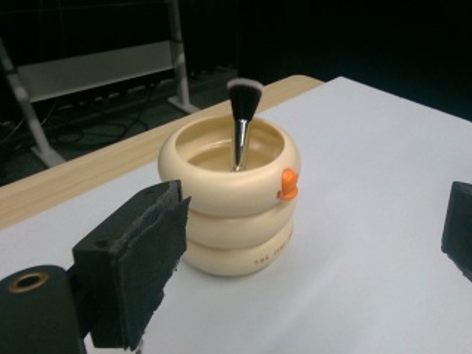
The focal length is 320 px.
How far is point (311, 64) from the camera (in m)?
1.251
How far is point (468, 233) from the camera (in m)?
0.087
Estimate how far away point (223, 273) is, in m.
0.248
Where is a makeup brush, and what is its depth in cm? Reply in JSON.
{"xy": [245, 89], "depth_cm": 24.4}
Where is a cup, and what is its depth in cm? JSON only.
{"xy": [244, 202], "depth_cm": 20.8}
